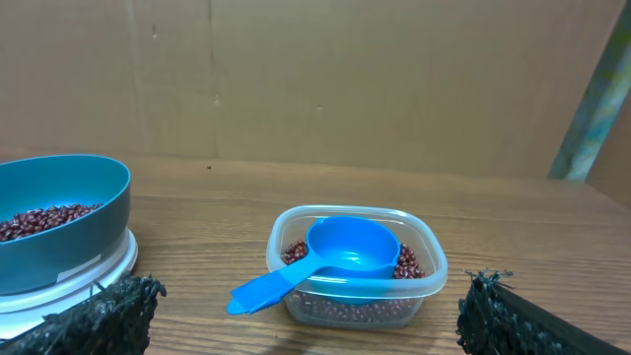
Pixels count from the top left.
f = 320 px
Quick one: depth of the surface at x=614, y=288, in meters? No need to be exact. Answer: 0.36
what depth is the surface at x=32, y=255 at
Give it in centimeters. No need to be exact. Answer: 24
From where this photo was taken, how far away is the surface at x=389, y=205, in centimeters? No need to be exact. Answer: 50
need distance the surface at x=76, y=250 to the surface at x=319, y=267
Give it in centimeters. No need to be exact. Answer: 20
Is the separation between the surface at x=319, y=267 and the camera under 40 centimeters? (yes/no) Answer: Yes
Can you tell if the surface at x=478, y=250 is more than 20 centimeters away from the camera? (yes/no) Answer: Yes
